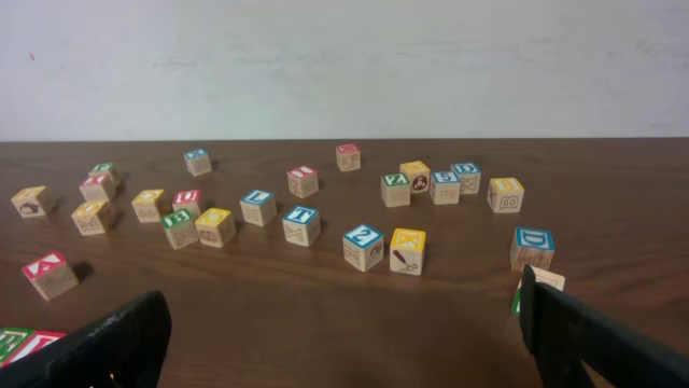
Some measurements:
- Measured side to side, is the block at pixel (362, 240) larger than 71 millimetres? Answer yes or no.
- no
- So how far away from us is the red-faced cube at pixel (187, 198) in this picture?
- Looking through the camera, the red-faced cube at pixel (187, 198) is about 42.4 centimetres away.
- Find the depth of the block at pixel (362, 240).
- Relative to the camera, the block at pixel (362, 240) sits at a depth of 33.4 centimetres.
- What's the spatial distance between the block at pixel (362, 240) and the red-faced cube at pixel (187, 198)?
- The block at pixel (362, 240) and the red-faced cube at pixel (187, 198) sit about 22.9 centimetres from each other.
